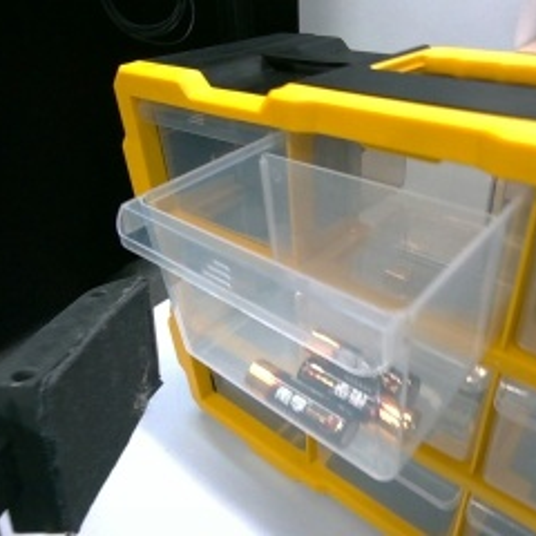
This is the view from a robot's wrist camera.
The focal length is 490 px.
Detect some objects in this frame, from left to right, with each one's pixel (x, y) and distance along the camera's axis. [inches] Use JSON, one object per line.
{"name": "battery", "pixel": [309, 407], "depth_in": 7.0}
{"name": "battery", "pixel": [342, 387], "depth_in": 6.3}
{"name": "clear plastic drawer", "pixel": [356, 309], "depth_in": 4.8}
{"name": "clear plastic drawer", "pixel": [420, 496], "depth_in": 12.7}
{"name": "clear plastic drawer", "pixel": [452, 434], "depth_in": 10.6}

